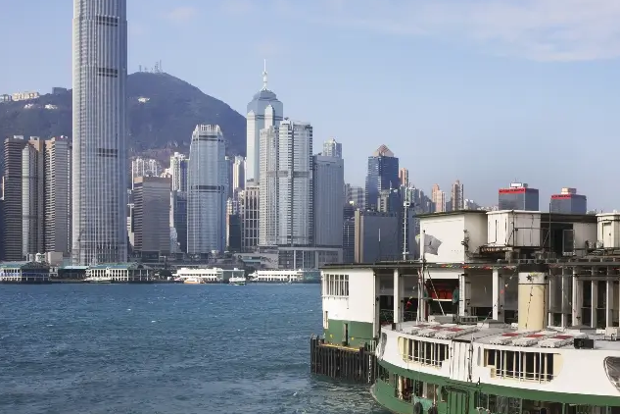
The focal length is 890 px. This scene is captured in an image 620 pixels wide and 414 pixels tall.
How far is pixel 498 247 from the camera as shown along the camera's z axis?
53278mm

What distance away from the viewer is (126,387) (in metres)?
63.4

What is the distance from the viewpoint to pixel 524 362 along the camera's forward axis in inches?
1419

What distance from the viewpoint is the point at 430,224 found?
58756 millimetres

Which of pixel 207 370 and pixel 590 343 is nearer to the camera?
pixel 590 343

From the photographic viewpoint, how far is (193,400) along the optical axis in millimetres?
57050

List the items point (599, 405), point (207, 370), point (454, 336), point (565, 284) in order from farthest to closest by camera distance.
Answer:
point (207, 370)
point (565, 284)
point (454, 336)
point (599, 405)

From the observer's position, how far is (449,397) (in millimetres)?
40011

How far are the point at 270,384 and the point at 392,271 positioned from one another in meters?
12.2

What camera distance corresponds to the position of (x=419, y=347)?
140ft

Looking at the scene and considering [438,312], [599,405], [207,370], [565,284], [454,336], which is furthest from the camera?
[207,370]

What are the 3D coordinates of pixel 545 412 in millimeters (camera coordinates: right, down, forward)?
(9597, 8389, 35675)

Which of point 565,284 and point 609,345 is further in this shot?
point 565,284

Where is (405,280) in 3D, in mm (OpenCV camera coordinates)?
(6589, 5017, 60694)

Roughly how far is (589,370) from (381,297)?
28.7 metres

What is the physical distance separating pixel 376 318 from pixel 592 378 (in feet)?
89.0

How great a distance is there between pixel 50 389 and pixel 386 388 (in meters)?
27.4

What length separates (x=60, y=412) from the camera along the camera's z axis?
175 feet

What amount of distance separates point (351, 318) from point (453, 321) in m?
16.0

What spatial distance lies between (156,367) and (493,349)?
43123 millimetres

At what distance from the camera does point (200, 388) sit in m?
62.3

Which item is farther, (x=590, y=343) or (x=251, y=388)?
(x=251, y=388)

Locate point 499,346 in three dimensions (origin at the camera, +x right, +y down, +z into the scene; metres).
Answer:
(7.99, 5.90, 37.09)
